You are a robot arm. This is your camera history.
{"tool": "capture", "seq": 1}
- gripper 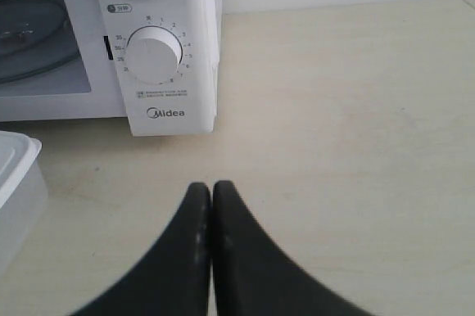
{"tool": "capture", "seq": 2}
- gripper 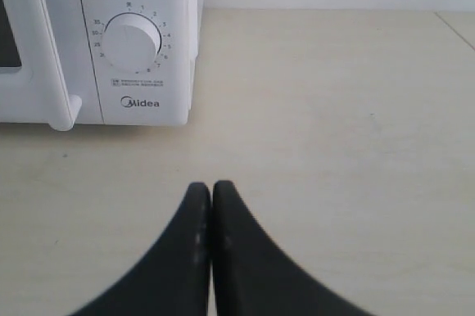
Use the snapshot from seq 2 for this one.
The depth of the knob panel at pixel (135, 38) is 31.0 cm.
